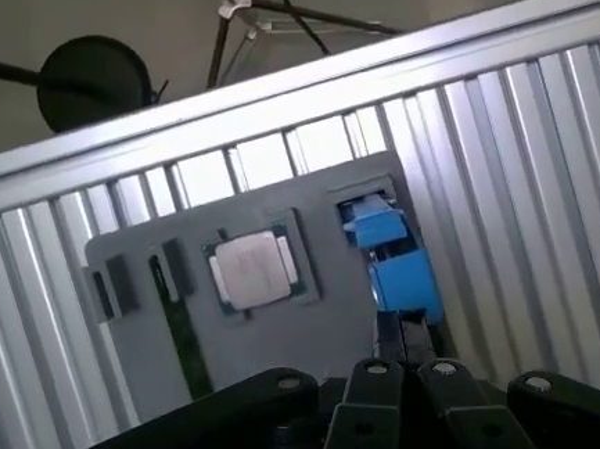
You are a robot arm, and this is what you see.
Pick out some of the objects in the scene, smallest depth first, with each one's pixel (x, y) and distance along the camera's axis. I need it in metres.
- green RAM stick: [187, 345], 0.328 m
- black round base: [106, 64], 1.154 m

